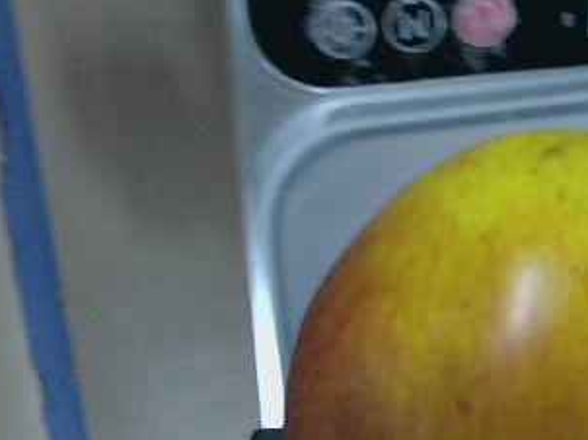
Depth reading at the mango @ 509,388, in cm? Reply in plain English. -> From the viewpoint of this photo, the mango @ 509,388 is 11.5 cm away.
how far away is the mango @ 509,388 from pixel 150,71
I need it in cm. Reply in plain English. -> The distance from pixel 150,71 to the mango @ 509,388 is 12.3 cm.
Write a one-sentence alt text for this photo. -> A close-up of a yellow and reddish-brown fruit on a silver-grey device with a black button panel, beside a blue strip on a beige surface.
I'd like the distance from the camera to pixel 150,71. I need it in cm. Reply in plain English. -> Seen from the camera, pixel 150,71 lies at a depth of 20.7 cm.
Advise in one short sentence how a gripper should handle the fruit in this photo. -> Grip it gently around its sides with light, even pressure so the skin doesn't bruise.
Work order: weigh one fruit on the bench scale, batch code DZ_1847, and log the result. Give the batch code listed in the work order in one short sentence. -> The batch code is DZ_1847.
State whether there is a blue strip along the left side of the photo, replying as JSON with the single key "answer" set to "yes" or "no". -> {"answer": "yes"}
